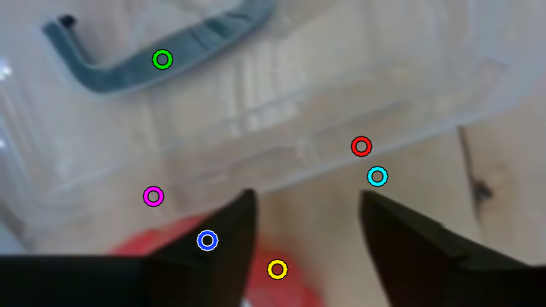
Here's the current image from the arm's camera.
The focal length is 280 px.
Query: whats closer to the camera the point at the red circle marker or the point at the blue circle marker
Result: point at the blue circle marker
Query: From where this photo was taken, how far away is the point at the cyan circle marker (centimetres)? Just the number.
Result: 11.3
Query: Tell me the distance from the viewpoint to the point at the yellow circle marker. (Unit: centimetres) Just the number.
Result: 12.5
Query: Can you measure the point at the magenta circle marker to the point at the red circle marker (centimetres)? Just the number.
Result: 9.7
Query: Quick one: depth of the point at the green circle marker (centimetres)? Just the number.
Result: 12.1
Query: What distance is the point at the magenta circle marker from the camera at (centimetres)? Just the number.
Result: 13.0
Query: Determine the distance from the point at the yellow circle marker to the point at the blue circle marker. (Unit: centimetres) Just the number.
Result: 6.9
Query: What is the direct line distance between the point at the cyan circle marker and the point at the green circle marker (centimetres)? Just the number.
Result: 10.5
